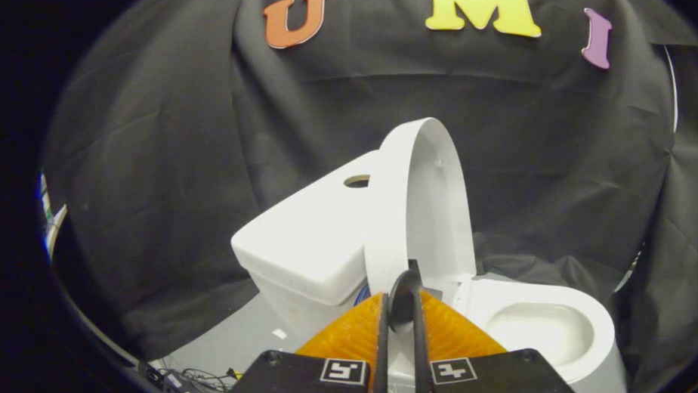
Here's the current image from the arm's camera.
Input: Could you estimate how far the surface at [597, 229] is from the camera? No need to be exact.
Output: The distance from the camera to the surface at [597, 229] is 607 millimetres.
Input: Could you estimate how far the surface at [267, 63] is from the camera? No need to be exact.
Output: The distance from the camera to the surface at [267, 63] is 829 millimetres.
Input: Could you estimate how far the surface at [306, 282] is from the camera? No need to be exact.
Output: The distance from the camera to the surface at [306, 282] is 150 millimetres.
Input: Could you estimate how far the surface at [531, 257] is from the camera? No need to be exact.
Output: The distance from the camera to the surface at [531, 257] is 859 millimetres.
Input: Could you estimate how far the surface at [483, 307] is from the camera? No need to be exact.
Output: The distance from the camera to the surface at [483, 307] is 394 millimetres.
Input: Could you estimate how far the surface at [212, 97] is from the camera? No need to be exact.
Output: The distance from the camera to the surface at [212, 97] is 771 millimetres.
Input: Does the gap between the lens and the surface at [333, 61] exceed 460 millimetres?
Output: yes
